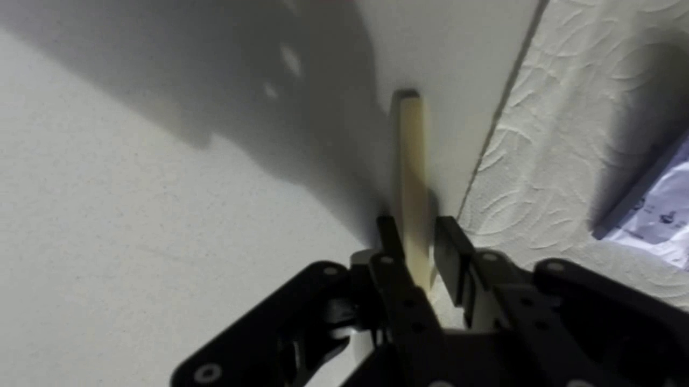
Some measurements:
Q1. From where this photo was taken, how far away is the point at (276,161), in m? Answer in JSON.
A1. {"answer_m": 0.159}

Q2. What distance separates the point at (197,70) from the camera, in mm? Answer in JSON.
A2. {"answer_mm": 146}

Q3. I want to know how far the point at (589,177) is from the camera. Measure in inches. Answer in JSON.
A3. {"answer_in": 6.8}

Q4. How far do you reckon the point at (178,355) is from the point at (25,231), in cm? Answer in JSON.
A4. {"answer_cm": 8.1}

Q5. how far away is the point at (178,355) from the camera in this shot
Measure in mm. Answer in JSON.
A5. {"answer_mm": 179}

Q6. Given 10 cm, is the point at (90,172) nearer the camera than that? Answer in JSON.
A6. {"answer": false}

